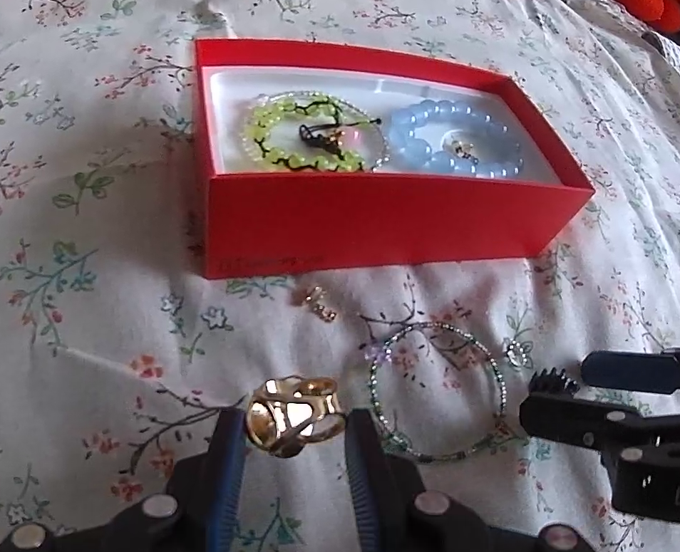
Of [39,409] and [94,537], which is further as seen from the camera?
[39,409]

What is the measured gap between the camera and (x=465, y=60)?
0.32 meters

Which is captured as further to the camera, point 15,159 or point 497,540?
point 15,159

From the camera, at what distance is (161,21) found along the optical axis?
25.6 centimetres

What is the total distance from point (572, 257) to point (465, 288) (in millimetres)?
85

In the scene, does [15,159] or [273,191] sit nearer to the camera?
[273,191]

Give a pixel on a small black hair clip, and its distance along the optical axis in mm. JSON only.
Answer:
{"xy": [553, 379], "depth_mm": 180}

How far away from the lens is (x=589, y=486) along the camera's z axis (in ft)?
0.54

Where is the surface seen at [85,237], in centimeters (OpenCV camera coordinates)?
(-10.5, -1.8, 16.0)

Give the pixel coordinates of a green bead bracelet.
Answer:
(302,132)

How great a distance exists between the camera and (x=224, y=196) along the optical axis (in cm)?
13.4

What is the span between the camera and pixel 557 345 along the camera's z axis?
8.00 inches

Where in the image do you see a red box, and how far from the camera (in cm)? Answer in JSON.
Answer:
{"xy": [381, 221], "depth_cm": 16.8}

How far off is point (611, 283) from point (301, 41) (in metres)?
0.22

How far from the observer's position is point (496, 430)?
0.17 meters

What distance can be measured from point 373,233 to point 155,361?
3.79 inches

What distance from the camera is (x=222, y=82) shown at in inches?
7.04

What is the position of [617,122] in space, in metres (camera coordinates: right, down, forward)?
(0.284, -0.159, 0.362)

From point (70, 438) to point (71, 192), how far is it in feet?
0.36

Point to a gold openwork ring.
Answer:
(296, 425)

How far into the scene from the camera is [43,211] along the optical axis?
16.1 cm
